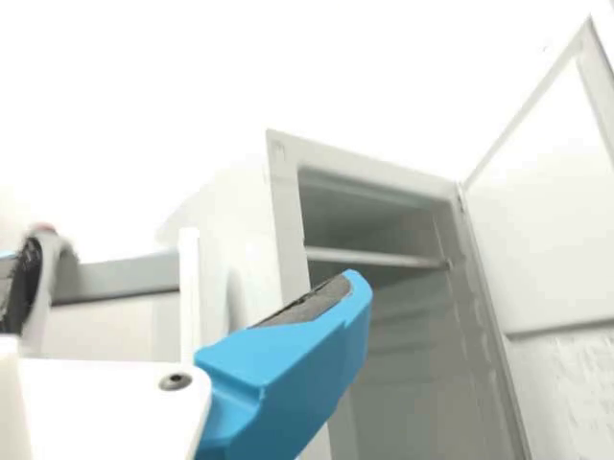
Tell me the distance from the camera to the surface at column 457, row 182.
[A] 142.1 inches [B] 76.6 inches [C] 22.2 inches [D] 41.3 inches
[C]
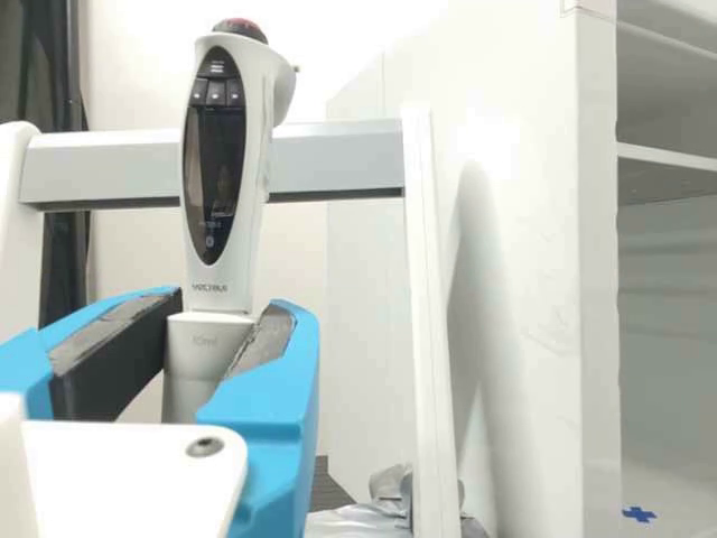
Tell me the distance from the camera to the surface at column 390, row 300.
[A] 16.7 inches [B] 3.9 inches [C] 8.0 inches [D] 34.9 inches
[A]
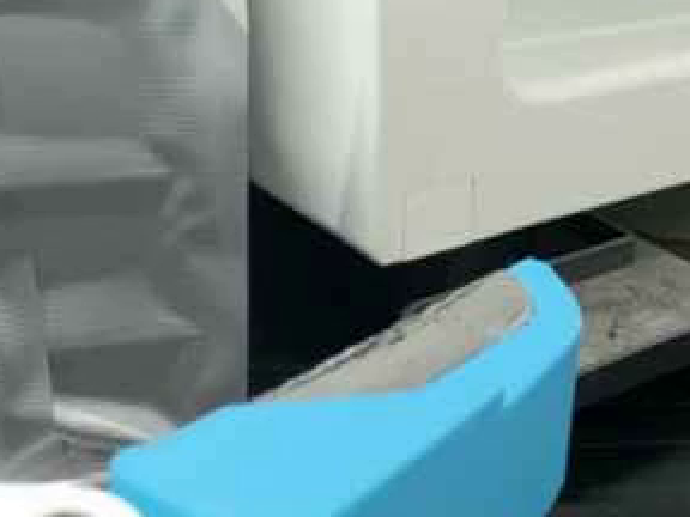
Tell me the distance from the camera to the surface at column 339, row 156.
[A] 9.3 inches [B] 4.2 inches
[A]
